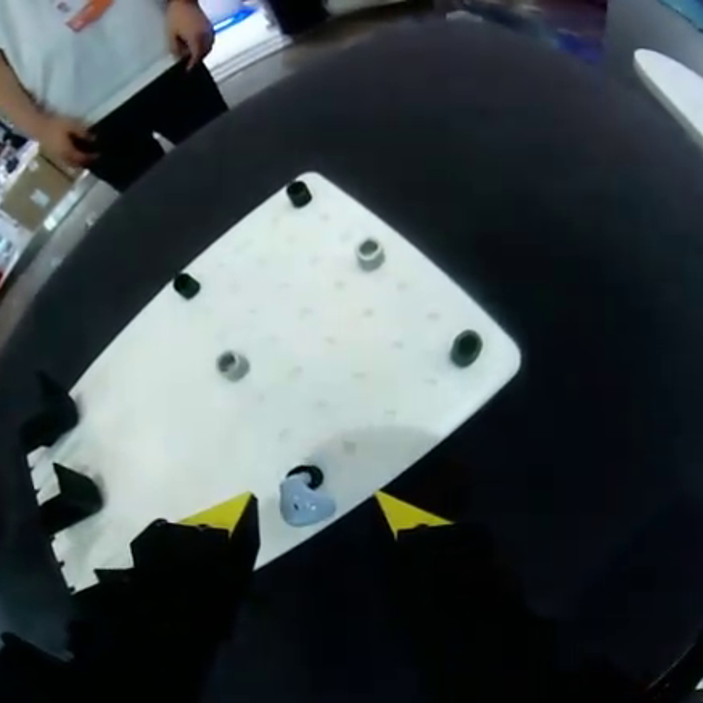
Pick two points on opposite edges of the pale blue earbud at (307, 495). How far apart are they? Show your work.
Physical size ~ 1.5 cm
Edges: (279, 504), (324, 490)
Size in pixels = sqrt((324 - 279)**2 + (504 - 490)**2) = 47 px
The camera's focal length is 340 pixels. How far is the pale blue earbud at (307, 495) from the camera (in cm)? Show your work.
Depth = focal length * physical size / size in pixels = 340 * 1.5 / 47 = 10.9 cm
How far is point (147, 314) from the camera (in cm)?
18.3
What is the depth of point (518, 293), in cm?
13.4
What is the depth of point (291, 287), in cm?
15.8
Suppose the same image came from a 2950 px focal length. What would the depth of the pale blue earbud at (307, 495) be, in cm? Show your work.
Depth = focal length * physical size / size in pixels = 2950 * 1.5 / 47 = 94.1 cm
